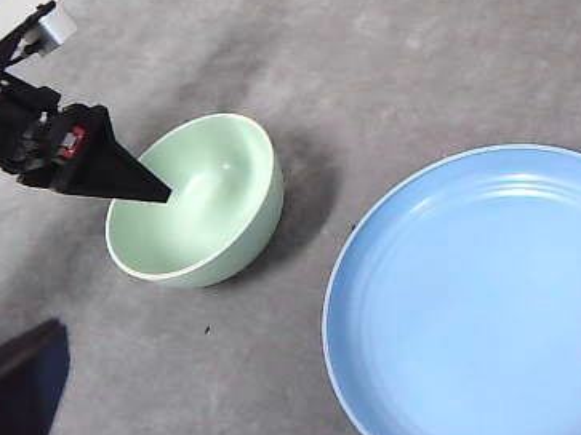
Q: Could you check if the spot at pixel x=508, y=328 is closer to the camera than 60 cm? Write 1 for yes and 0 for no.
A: 1
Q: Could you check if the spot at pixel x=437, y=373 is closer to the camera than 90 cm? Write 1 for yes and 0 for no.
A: 1
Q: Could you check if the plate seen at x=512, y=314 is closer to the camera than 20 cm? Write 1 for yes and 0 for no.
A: 0
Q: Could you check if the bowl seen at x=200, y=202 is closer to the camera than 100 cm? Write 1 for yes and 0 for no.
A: 1
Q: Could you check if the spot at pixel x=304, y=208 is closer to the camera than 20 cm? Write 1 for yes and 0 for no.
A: 0
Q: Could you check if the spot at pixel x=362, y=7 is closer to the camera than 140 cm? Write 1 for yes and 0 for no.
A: 1
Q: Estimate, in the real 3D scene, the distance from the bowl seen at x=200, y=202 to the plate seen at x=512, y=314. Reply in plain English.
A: It's about 25.3 cm.
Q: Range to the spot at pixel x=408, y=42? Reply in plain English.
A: Somewhere near 55.1 cm.
